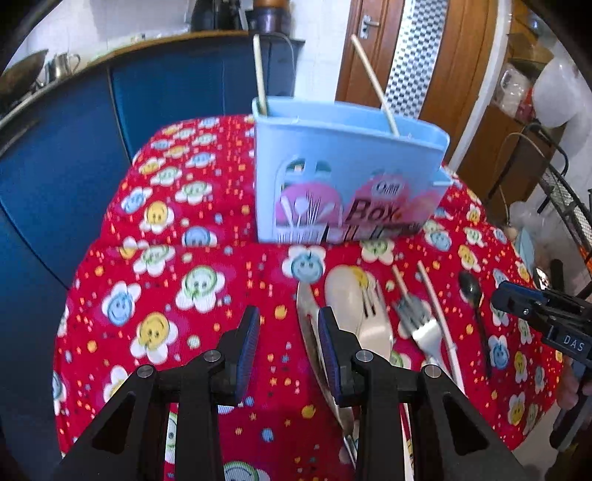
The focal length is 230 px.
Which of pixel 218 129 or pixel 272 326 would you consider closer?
pixel 272 326

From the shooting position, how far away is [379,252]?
0.672 ft

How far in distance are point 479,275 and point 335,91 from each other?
1.491 metres

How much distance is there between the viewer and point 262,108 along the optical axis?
14.9 cm

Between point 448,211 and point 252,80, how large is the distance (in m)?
1.033

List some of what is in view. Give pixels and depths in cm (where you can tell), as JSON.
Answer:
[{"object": "grey fork", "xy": [418, 318], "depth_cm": 16.0}, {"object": "table", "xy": [122, 229], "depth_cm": 19.8}, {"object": "pale blue plastic caddy", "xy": [343, 177], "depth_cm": 15.3}, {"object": "metal knife", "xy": [306, 318], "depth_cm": 15.8}, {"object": "beige plastic fork", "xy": [366, 307], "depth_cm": 15.8}, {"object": "brown wooden door", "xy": [418, 55]}]

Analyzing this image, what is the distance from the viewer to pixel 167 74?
450 millimetres

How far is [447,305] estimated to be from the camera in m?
0.172

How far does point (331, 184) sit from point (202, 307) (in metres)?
0.130

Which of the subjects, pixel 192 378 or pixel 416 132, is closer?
pixel 192 378

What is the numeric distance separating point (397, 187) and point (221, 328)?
17.4cm

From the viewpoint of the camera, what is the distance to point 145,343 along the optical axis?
0.438 feet

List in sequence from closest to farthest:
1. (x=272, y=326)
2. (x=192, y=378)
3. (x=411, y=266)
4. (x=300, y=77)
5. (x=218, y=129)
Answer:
(x=192, y=378) < (x=272, y=326) < (x=411, y=266) < (x=218, y=129) < (x=300, y=77)

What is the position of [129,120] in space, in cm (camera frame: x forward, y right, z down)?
(42.8, -44.1, -36.4)

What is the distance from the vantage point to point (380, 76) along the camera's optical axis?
101.1 centimetres

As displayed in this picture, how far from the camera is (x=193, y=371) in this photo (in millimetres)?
66

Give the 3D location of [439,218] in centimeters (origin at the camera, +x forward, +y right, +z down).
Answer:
(27.2, 21.0, -4.9)

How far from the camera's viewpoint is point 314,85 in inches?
48.02
